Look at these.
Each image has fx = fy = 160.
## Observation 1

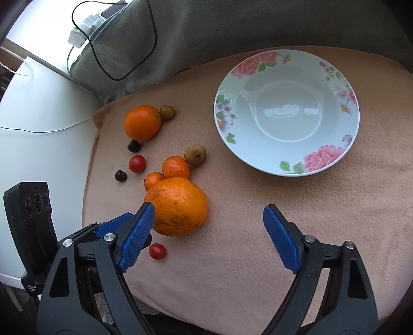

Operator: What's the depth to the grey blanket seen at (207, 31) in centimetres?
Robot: It's about 15.8cm away.
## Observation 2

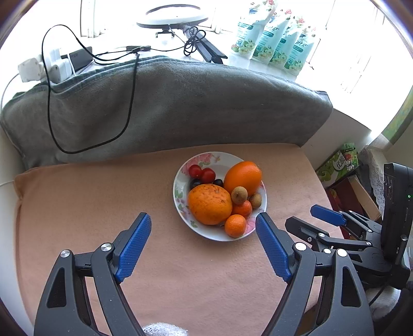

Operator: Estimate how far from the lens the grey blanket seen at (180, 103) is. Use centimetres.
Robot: Estimated at 19.0cm.
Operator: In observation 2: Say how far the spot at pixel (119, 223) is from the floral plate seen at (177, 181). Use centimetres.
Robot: About 11.5cm apart.
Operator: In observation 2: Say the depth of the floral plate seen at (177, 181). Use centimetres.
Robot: Estimated at 23.3cm.
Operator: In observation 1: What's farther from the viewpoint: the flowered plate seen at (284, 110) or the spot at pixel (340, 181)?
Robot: That would be the flowered plate seen at (284, 110).
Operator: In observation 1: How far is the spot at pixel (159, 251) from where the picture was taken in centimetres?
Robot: Looks like 17.7cm.
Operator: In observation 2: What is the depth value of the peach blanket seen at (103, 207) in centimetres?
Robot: Roughly 21.9cm from the viewpoint.
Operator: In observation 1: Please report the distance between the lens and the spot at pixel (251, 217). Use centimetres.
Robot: The depth is 15.3cm.
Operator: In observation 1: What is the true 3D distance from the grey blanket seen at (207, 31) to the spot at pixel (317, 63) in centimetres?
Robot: The distance is about 14.9cm.
